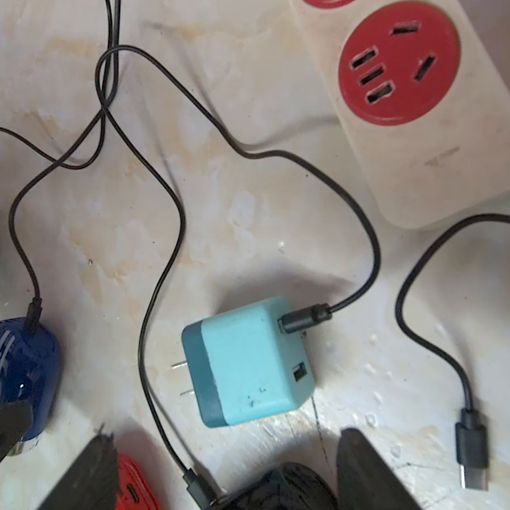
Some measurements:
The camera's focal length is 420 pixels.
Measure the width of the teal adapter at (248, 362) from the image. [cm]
It measures about 4.9 centimeters.
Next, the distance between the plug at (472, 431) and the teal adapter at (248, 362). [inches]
Straight line: 3.2 inches.
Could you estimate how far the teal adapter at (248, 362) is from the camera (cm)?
Maybe 16.7 centimeters.
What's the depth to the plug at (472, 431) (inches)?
The depth is 5.6 inches.
